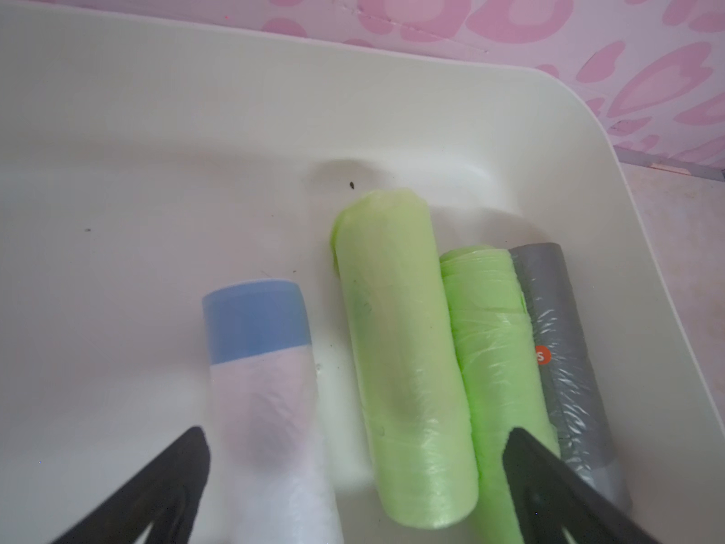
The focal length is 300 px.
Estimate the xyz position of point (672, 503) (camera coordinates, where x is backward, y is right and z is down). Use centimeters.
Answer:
(-16.3, 16.2, 11.3)

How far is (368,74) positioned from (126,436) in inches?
7.53

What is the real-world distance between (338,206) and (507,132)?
0.122m

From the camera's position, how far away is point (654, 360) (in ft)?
0.558

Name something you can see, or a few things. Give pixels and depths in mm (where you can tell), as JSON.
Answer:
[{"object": "blue band", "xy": [258, 321]}, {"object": "cream-white storage box", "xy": [260, 94], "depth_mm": 141}]

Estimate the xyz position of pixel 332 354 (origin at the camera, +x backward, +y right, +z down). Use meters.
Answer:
(-0.173, -0.017, 0.044)

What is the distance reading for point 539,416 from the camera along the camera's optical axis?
0.152 m

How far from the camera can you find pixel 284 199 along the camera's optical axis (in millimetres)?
184

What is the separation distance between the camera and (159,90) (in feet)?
0.415

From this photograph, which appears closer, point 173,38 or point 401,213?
point 173,38

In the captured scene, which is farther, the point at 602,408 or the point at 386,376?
the point at 602,408

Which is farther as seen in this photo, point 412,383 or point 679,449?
point 679,449

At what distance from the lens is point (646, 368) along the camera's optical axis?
0.173 metres

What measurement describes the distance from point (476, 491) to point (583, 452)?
0.240ft

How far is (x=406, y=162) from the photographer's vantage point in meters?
0.217

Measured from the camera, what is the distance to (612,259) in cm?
18.4

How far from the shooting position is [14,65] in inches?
4.08

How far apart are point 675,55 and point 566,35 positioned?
107 mm
